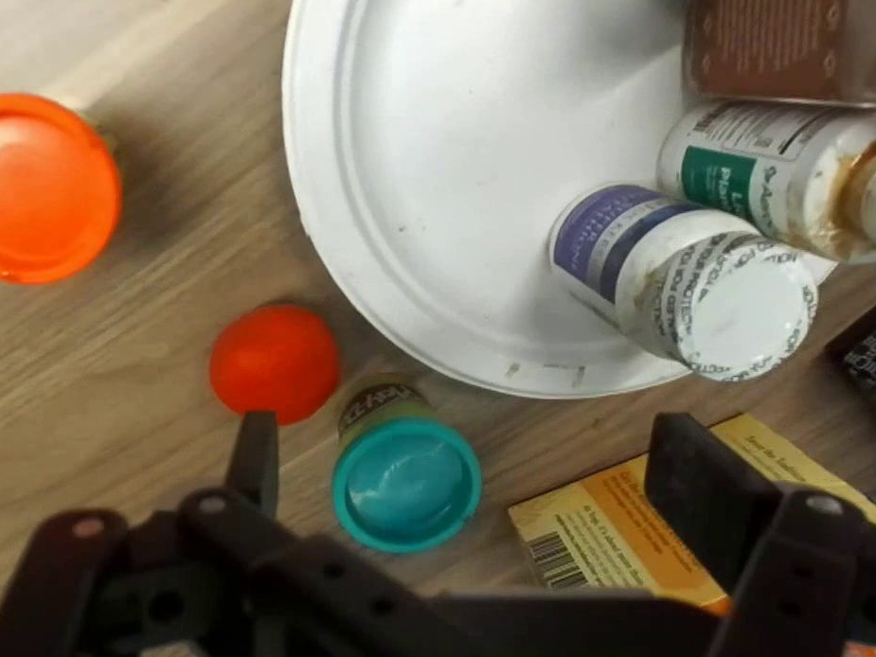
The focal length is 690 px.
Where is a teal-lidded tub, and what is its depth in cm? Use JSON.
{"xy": [406, 482], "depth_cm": 23.4}
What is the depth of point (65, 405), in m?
0.27
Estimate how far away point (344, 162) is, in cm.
23.0
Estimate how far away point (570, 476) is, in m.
0.30
